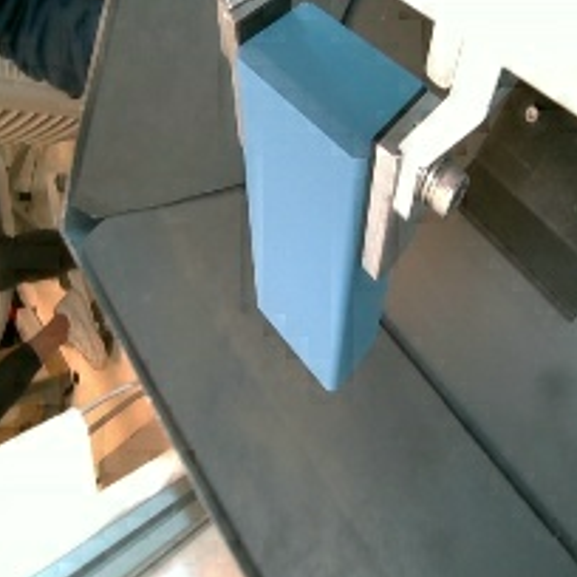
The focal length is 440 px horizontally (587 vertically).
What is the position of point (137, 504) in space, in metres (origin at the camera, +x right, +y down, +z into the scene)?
(-0.147, 0.158, 0.437)

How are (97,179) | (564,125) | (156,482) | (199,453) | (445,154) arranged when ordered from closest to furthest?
(445,154), (564,125), (199,453), (156,482), (97,179)

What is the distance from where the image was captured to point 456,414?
0.414 meters

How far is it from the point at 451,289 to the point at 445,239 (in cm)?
3.6

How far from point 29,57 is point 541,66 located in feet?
2.634

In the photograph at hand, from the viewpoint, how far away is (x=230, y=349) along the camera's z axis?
1.482 feet

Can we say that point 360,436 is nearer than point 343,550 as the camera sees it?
No

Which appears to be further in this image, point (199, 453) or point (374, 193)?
point (199, 453)

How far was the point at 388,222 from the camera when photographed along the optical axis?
0.397 feet

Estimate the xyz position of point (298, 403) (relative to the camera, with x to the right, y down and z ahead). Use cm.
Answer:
(1.0, 8.2, 42.6)

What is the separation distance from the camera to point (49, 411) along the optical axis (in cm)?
218.8

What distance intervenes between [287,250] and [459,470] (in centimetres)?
30.5

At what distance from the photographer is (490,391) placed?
0.392m

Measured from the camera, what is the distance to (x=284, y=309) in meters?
0.184

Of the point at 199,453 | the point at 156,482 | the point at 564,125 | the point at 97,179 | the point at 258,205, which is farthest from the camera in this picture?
the point at 97,179

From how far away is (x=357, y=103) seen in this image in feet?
0.388

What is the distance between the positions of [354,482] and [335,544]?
1.67 inches

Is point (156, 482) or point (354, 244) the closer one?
point (354, 244)

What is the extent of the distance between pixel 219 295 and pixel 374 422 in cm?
18.8

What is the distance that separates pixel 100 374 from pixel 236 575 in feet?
5.803

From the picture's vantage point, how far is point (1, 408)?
170.2 centimetres

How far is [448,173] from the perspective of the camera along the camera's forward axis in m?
0.105

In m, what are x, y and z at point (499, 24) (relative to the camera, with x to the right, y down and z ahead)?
(0.034, -0.032, 0.069)
